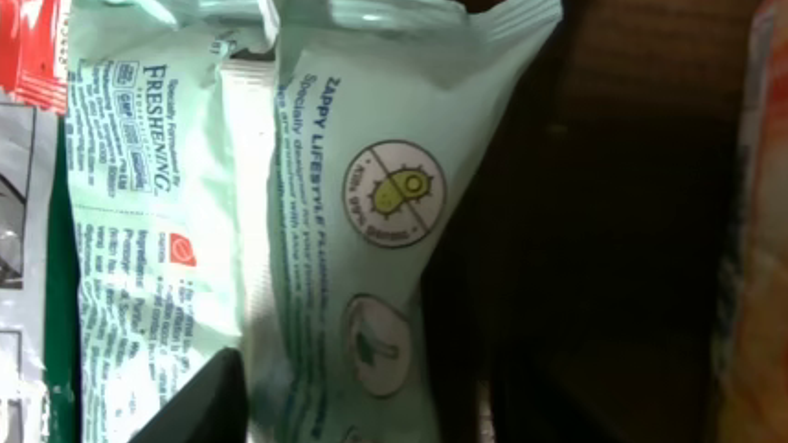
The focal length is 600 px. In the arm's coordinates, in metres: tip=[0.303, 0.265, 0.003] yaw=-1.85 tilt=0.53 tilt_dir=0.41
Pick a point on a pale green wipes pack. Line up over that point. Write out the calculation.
Pale green wipes pack: at (261, 254)
Going straight down, the gripper lands at: (354, 398)
Error right in the picture ~ -0.009 m
Error up in the picture ~ 0.024 m
Picture right, in the arm's axes = (cos(yaw), sin(yaw)) = (cos(-1.85), sin(-1.85)) = (-0.276, -0.961)
Picture up, in the arm's axes = (-sin(yaw), cos(yaw)) = (0.961, -0.276)
Move = error right * picture right + error up * picture up = -0.009 * (-0.276, -0.961) + 0.024 * (0.961, -0.276) = (0.026, 0.002) m
Target = tip + move = (0.303, 0.265) + (0.026, 0.002) = (0.329, 0.267) m
Length of the move = sqrt(0.026**2 + 0.002**2) = 0.026 m
Already lined up (within 0.02 m)? 0.026 >= 0.02, so no
